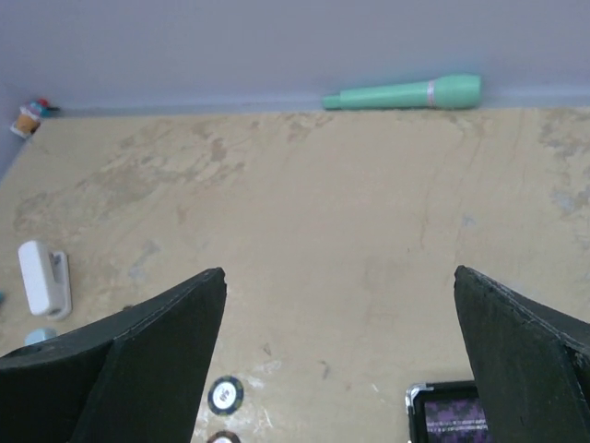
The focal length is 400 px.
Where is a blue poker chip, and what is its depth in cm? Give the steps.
Location: (225, 394)
Edge pixels: (211, 410), (240, 381)
Span in pixels = √((240 − 211)² + (410 − 381)²) = 41 px
Physical span ≈ 4.1 cm
Depth = focal length × physical span / span in pixels = 400 × 4.1 / 41 = 40.0 cm
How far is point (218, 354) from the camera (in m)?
0.451
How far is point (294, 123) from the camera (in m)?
0.606
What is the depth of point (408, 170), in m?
0.522
